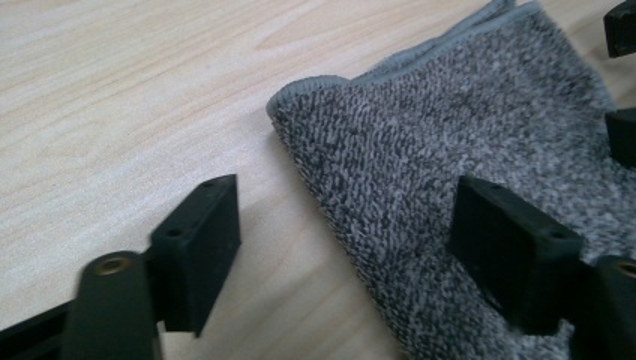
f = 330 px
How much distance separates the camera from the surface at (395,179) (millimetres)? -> 105
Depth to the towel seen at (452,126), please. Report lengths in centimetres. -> 12.0
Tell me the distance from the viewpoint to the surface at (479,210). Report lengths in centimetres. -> 7.8
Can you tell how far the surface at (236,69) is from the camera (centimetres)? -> 12.8
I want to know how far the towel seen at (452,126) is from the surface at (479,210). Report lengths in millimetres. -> 52
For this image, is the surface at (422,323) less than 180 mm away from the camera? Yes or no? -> Yes.
